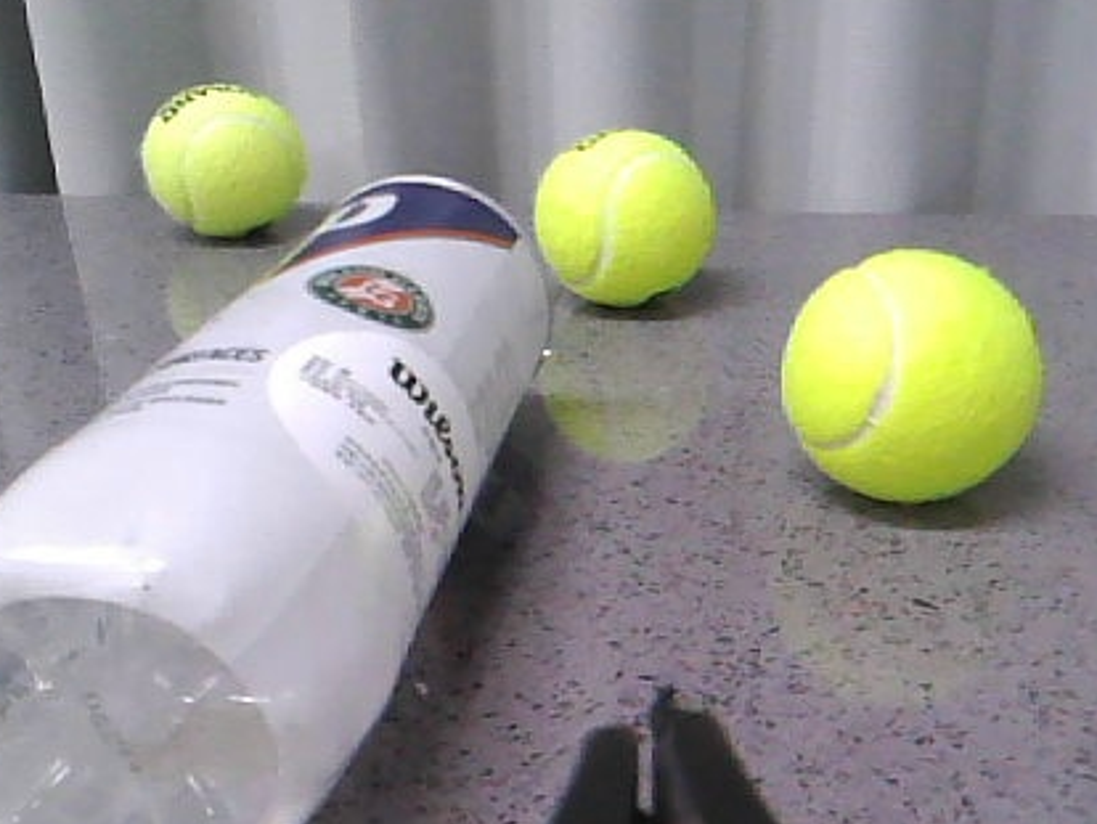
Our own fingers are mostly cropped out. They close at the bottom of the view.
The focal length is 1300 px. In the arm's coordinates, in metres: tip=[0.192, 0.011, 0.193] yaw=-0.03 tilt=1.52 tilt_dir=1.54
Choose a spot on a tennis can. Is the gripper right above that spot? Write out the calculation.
Tennis can: pixel (239, 544)
Where the gripper would land: below the picture
Gap right in the picture ≈ -0.066 m
Gap up in the picture ≈ 0.088 m
Picture right, in the arm's axes = (cos(yaw), sin(yaw)) = (cos(-0.03), sin(-0.03)) = (1.000, -0.030)
Picture up, in the arm's axes = (-sin(yaw), cos(yaw)) = (0.030, 1.000)
Move = gap right × picture right + gap up × picture up = -0.066 × (1.000, -0.030) + 0.088 × (0.030, 1.000) = (-0.063, 0.090) m
Target = tip + move = (0.192, 0.011) + (-0.063, 0.090) = (0.129, 0.101) m
Distance to move = √((-0.063)² + 0.090²) = 0.110 m
Lined up (within 0.02 m)? 0.110 ≥ 0.02, so no
